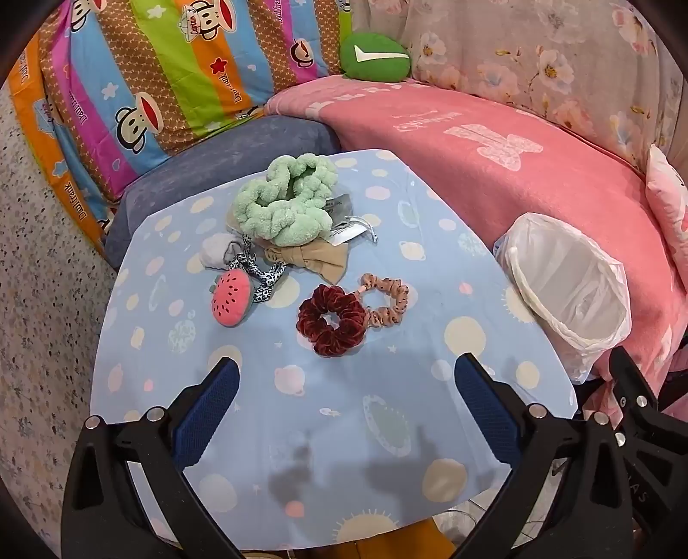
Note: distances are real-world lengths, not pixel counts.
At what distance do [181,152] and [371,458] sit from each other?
1.12 m

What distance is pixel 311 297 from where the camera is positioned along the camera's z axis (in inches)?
13.21

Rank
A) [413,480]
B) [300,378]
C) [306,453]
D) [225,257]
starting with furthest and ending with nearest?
[225,257], [300,378], [306,453], [413,480]

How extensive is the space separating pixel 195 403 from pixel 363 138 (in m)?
0.76

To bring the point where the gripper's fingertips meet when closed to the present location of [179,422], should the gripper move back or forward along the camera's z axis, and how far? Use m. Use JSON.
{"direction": "back", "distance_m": 0.068}

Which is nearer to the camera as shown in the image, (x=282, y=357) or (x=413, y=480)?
(x=413, y=480)

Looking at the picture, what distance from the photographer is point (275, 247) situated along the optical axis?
1.146ft

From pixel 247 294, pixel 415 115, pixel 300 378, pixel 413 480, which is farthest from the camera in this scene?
pixel 415 115

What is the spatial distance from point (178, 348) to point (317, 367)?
0.654ft

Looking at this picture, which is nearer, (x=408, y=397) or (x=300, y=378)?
(x=408, y=397)

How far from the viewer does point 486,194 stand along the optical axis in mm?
476

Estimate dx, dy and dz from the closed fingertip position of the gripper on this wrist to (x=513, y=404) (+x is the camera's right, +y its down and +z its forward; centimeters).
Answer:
(5.6, 0.7, -6.2)

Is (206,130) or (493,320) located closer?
(493,320)

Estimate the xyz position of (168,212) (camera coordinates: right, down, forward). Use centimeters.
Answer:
(-43.0, -16.3, 52.8)

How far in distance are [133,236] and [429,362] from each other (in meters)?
0.69

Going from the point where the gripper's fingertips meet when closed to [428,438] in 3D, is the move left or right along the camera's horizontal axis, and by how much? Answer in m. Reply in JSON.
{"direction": "right", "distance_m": 0.083}

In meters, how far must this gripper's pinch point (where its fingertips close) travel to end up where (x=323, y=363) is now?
0.16

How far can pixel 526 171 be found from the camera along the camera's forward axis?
0.43 meters

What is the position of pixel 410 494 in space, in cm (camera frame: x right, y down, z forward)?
(6.3, 20.4, 18.4)

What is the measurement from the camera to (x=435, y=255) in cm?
36.1

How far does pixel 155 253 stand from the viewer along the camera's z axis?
43.6cm

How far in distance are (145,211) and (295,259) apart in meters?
0.56

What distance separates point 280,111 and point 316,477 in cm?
116.2

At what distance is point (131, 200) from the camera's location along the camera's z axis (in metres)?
0.63

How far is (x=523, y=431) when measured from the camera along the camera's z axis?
0.187 ft

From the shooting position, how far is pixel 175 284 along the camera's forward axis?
1.229 ft

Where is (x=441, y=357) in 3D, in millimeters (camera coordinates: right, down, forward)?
(106, 86, 269)
